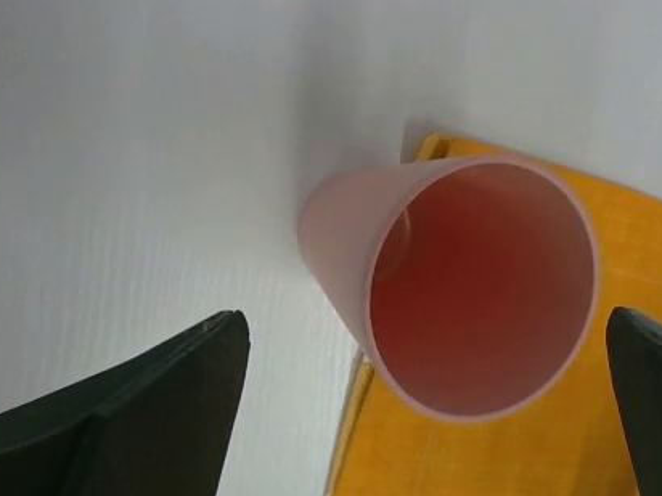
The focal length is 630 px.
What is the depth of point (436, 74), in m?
0.314
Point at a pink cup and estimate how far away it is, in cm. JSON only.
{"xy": [457, 265], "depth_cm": 28.0}
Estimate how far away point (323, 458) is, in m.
0.323
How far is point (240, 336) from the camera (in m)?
0.144
